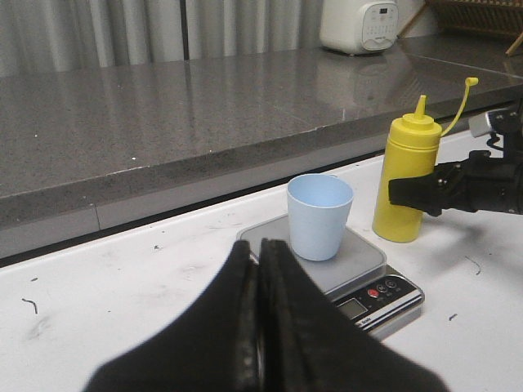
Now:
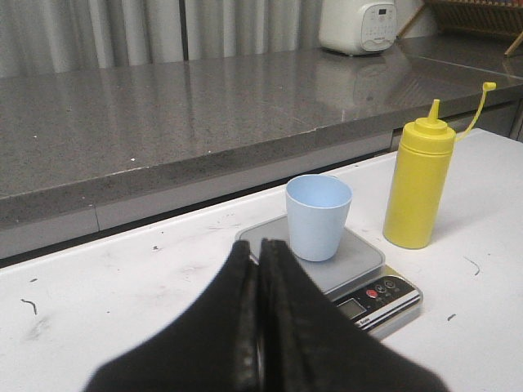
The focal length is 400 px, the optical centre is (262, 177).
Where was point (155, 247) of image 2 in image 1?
[156, 247]
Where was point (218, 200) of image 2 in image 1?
[219, 199]
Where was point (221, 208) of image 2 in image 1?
[222, 207]
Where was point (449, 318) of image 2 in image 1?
[450, 318]
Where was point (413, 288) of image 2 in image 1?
[415, 288]
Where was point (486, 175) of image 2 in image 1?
hidden
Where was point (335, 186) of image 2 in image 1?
[336, 186]
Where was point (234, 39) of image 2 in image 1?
[235, 38]
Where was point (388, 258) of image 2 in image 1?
[389, 257]
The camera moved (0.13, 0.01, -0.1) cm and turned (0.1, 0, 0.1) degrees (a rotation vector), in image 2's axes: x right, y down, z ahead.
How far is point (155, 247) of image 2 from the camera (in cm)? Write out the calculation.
Same point in image 1: (156, 247)
Lens distortion: small
Without the rotation = (156, 247) rotated by (-0.1, 0, -0.1) degrees = (156, 248)
Parallax in x = 156 - 155 = 1 px, too small to triangulate
Depth by eye ≈ 55.5 cm
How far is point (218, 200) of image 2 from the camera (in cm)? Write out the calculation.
Same point in image 1: (219, 199)
Lens distortion: small
Without the rotation = (219, 199) rotated by (-0.1, 0, -0.1) degrees = (219, 200)
Parallax in x = 219 - 218 = 1 px, too small to triangulate
Depth by eye ≈ 66.3 cm
